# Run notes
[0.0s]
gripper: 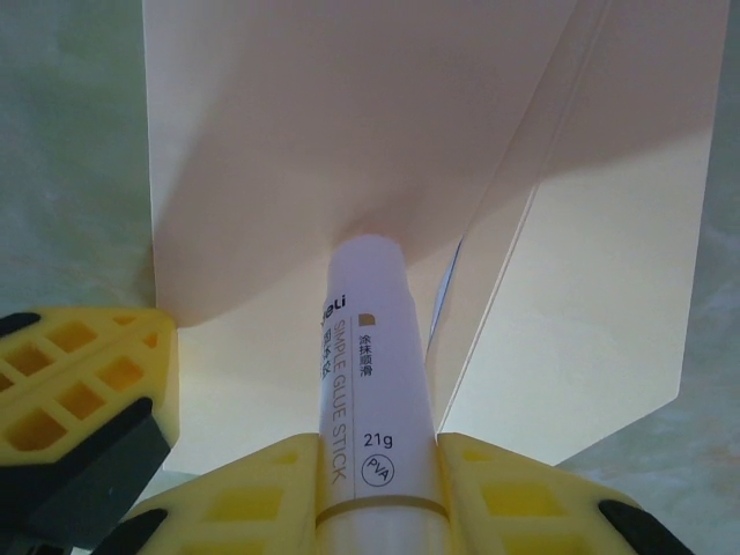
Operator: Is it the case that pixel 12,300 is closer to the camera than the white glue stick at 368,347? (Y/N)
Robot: N
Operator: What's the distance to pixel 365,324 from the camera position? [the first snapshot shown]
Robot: about 102 millimeters
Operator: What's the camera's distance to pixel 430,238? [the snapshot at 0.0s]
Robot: about 138 millimeters
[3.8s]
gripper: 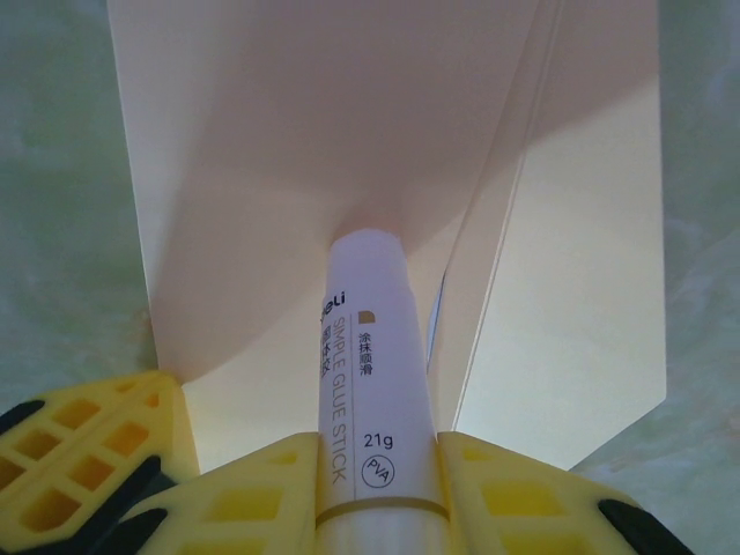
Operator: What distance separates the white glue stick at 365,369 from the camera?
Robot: about 92 millimeters
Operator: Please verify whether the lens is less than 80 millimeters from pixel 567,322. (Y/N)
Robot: N
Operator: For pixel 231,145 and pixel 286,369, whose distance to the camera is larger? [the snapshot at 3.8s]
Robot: pixel 286,369
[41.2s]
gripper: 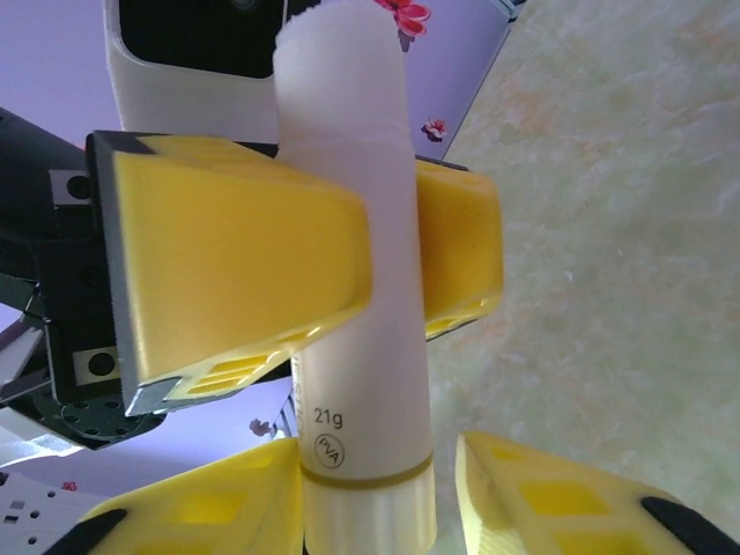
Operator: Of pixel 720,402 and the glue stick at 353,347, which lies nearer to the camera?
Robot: the glue stick at 353,347
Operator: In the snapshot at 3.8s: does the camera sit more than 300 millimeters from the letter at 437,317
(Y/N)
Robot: N
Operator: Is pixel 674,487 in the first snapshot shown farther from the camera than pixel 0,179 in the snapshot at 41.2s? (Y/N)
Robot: Y
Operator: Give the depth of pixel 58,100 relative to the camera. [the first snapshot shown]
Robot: about 119 millimeters
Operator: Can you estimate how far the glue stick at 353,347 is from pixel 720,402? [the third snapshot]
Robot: about 292 millimeters
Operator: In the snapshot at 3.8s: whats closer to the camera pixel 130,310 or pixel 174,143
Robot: pixel 174,143
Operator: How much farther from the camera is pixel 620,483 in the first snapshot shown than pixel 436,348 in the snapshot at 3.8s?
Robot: 39 millimeters
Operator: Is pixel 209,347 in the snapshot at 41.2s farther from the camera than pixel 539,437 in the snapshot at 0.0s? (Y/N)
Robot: N
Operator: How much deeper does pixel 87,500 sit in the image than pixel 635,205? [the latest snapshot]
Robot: about 253 millimeters
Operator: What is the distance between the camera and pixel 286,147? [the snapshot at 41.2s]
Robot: about 75 millimeters
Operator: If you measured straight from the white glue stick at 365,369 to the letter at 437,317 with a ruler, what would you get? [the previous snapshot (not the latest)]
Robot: about 66 millimeters
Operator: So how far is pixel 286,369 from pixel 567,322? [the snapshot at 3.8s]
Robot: about 100 millimeters
